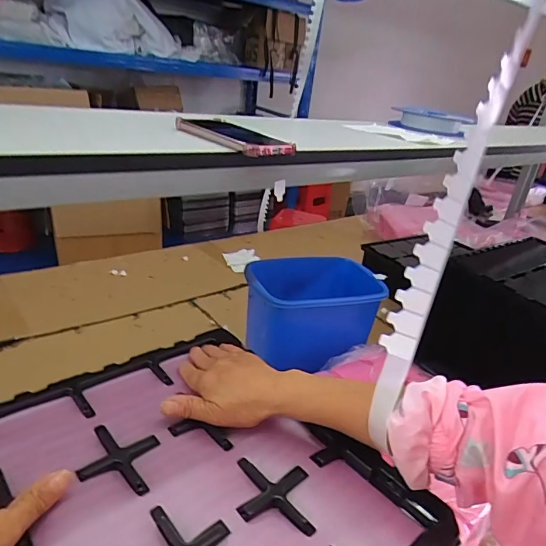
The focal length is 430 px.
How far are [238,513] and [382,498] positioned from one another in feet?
0.398

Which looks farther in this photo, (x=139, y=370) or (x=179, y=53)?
(x=179, y=53)

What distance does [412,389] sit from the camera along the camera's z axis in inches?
13.75

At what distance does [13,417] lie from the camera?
15.04 inches

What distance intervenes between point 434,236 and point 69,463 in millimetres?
358

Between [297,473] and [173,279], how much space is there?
93.4 centimetres

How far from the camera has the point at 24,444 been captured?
1.182 ft

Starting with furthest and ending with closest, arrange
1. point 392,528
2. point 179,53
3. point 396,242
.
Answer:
point 179,53 > point 396,242 > point 392,528

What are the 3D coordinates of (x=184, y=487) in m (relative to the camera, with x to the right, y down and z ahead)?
(-0.071, 0.173, 0.338)

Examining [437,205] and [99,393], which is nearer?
[437,205]

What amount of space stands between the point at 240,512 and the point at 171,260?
1.059 meters

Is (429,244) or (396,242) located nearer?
(429,244)

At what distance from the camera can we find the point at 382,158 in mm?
706

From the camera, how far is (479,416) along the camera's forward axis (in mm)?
315

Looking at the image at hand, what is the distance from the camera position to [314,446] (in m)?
0.388

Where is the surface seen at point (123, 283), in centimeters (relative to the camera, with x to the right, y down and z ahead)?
(-39.3, 3.0, 114.7)

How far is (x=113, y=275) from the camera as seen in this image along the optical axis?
1.186m

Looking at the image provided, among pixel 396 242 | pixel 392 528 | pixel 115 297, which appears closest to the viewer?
pixel 392 528

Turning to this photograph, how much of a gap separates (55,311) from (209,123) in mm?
651

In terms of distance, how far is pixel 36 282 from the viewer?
1.106m

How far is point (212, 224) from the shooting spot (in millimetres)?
2916

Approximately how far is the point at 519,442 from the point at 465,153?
22.6cm

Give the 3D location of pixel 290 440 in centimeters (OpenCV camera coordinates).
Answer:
(1.6, 15.7, 39.2)
